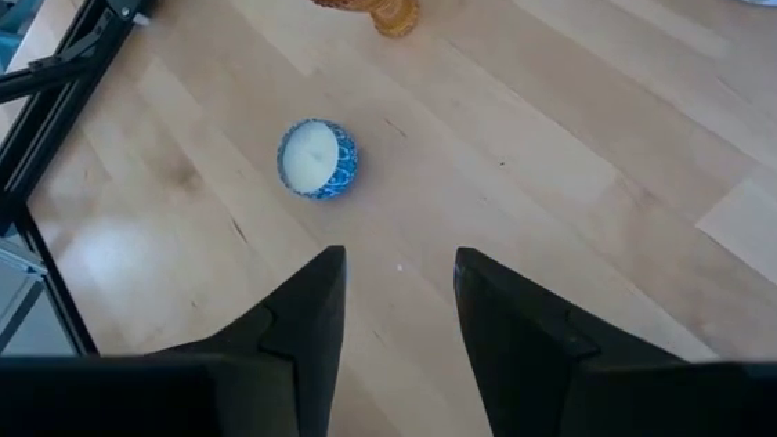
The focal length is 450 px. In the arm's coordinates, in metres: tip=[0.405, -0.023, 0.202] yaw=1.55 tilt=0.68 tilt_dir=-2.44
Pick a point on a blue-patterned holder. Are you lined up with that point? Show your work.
Blue-patterned holder: pixel (339, 184)
Where the gripper would land if lowered vertically: (533, 257)
Error right in the image: about -0.134 m
Error up in the image: about 0.054 m
Image right, in the arm's axes = (cos(yaw), sin(yaw)) = (cos(1.55), sin(1.55)) = (0.021, 1.000)
Image up, in the arm's axes = (-sin(yaw), cos(yaw)) = (-1.000, 0.021)
Move = error right * image right + error up * image up = -0.134 * (0.021, 1.000) + 0.054 * (-1.000, 0.021) = (-0.057, -0.133) m
Goal = tip + move = (0.405, -0.023) + (-0.057, -0.133) = (0.348, -0.156) m
Length of the move = sqrt((-0.057)^2 + (-0.133)^2) = 0.145 m
Lined up (within 0.02 m)? 0.145 >= 0.02, so no
